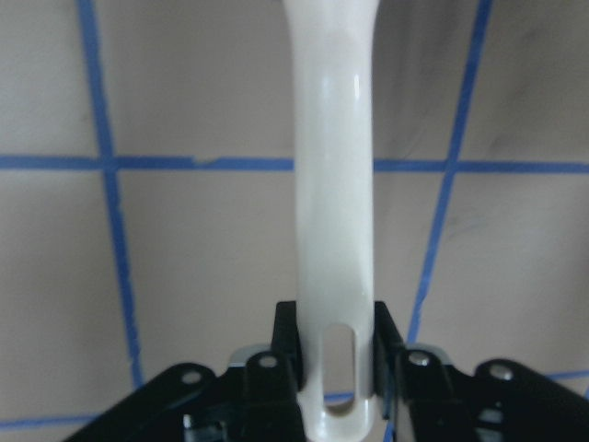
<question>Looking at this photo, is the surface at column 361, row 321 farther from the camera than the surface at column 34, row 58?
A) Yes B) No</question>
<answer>B</answer>
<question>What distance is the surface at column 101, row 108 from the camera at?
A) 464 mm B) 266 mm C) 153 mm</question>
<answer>B</answer>
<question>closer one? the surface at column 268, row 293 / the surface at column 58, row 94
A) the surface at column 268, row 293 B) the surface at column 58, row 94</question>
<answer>B</answer>
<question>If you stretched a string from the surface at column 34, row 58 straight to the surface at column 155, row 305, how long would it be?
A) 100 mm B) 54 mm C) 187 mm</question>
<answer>C</answer>
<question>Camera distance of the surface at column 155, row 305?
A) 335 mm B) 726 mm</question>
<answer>A</answer>
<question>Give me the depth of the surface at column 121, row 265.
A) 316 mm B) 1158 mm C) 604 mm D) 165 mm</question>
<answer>A</answer>
